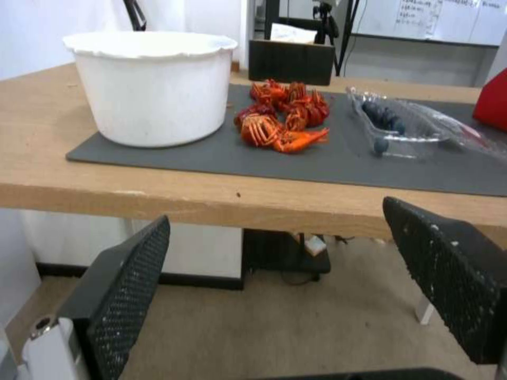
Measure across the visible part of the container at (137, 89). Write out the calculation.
Physical size: about 18.6 cm
Edge pixels: (84, 89), (227, 89)
Size in the image = 227 - 84 = 143 px
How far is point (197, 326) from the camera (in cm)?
106.7
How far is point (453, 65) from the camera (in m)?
2.872
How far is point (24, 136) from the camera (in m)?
0.361
